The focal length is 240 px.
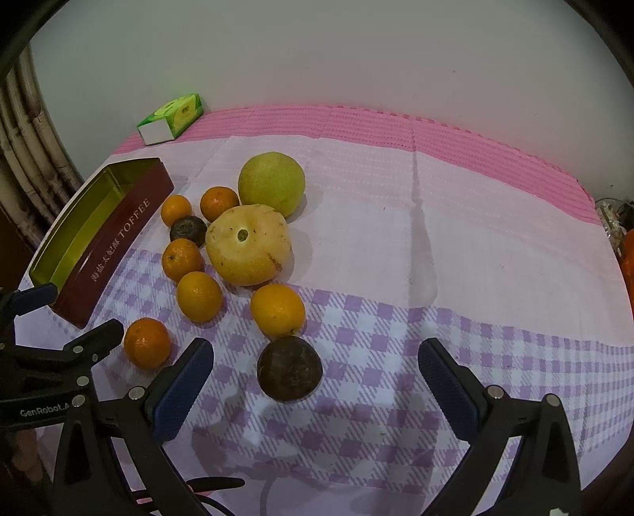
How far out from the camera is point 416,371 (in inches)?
6.02

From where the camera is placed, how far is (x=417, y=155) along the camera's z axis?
29.8 centimetres

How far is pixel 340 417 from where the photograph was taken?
0.459 ft

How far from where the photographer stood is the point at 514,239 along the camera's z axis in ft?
0.706

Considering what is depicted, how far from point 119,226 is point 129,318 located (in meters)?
0.110

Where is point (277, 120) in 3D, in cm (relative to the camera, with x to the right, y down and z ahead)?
(-6.7, -26.3, 37.4)

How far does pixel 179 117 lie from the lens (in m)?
0.375

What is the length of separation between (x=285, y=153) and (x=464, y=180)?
25.0 centimetres

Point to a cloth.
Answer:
(396, 326)

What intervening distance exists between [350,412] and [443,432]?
7.1cm

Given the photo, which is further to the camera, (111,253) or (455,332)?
(111,253)

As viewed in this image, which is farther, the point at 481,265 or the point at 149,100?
the point at 149,100

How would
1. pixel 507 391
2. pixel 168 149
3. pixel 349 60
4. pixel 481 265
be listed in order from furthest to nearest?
1. pixel 168 149
2. pixel 349 60
3. pixel 481 265
4. pixel 507 391

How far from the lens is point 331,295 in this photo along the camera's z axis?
19.0 cm

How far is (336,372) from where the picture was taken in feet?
0.517

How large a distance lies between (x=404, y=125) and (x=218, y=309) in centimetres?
40.6

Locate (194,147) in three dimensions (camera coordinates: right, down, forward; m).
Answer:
(-0.210, -0.212, 0.351)

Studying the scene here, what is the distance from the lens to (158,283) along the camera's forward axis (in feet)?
0.659
